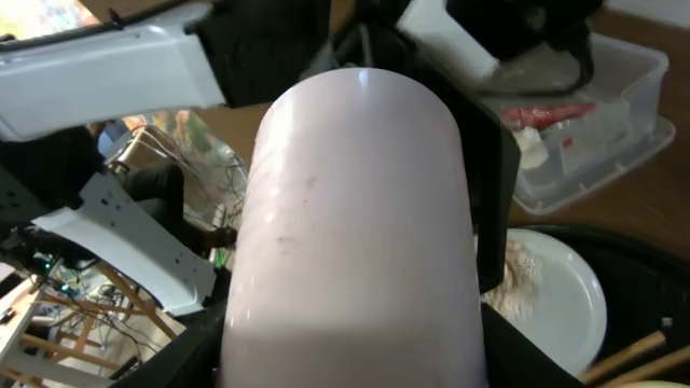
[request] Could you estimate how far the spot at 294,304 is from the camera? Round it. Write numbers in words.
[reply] Seven centimetres
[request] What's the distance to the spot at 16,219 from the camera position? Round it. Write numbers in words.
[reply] Thirty centimetres
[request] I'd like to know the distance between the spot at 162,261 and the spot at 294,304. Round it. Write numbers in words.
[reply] Thirty-nine centimetres
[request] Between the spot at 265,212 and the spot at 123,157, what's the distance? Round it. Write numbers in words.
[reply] Two hundred forty-five centimetres
